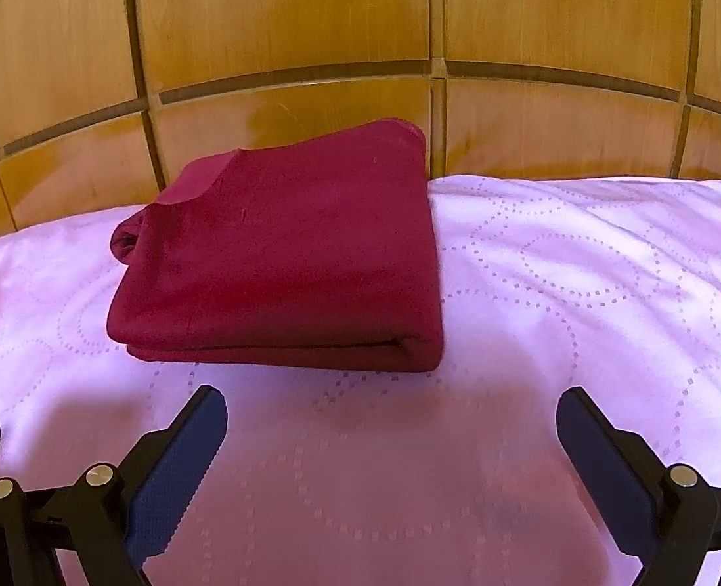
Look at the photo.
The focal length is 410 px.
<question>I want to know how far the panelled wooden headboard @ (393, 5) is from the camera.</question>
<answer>Roughly 0.349 m</answer>
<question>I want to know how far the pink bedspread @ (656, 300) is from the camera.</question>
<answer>Roughly 0.220 m</answer>
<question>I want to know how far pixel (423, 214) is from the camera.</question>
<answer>Roughly 0.249 m</answer>
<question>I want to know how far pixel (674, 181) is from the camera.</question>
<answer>Roughly 0.424 m</answer>
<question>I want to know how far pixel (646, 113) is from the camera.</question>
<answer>Roughly 0.405 m</answer>
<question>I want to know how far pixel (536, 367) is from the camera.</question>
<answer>Roughly 0.192 m</answer>
